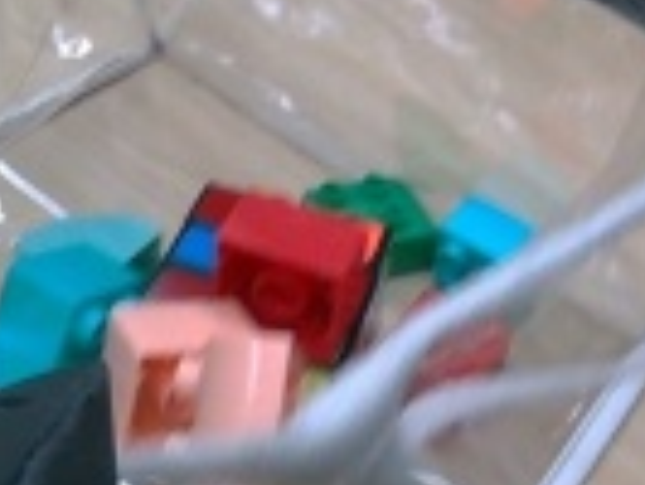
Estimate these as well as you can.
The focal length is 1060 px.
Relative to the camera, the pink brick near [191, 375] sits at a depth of 23cm.
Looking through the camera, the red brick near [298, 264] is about 24cm away.
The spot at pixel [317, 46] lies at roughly 47cm from the camera.
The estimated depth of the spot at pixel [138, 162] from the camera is 40cm.
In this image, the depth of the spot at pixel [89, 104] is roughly 42cm.
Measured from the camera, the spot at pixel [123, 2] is 43cm away.
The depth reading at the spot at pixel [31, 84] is 42cm.
